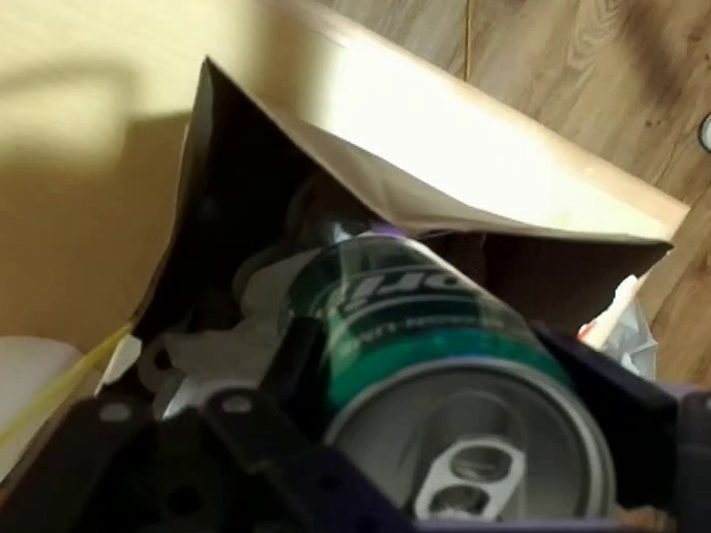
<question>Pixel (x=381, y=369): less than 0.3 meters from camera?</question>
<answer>Yes.</answer>
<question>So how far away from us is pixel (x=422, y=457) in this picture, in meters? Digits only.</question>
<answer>0.135</answer>
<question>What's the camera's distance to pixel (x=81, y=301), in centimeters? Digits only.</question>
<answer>67.5</answer>
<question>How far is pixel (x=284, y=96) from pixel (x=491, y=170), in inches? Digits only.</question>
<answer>7.6</answer>
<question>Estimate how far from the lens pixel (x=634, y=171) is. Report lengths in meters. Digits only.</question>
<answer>1.504</answer>
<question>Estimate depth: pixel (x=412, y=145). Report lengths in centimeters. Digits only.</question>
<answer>67.8</answer>
